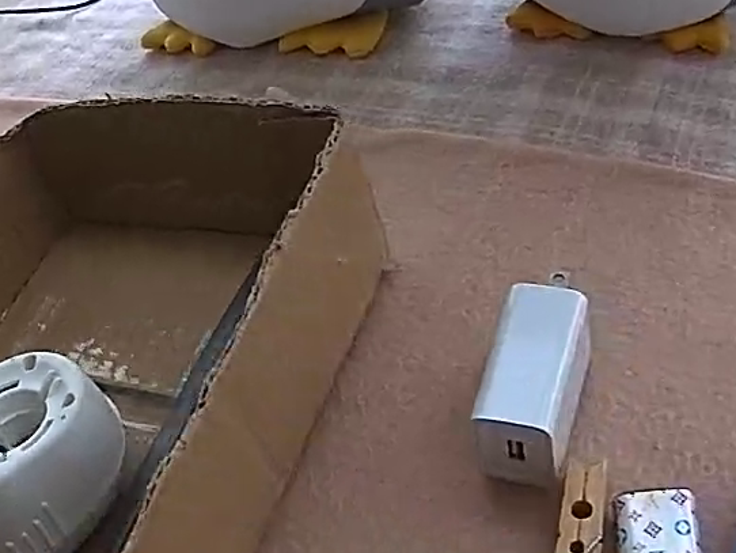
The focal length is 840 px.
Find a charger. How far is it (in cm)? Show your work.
Location: (538, 358)
Opposite edges: (508, 480), (557, 277)
Span in the image = sqrt((557 - 508)^2 + (480 - 277)^2) = 209 px
Real span: about 6.0 cm
Depth = focal length * real span / span in the image = 840 * 6.0 / 209 = 24.1 cm
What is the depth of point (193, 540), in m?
0.20
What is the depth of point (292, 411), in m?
0.24
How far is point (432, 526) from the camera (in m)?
0.24
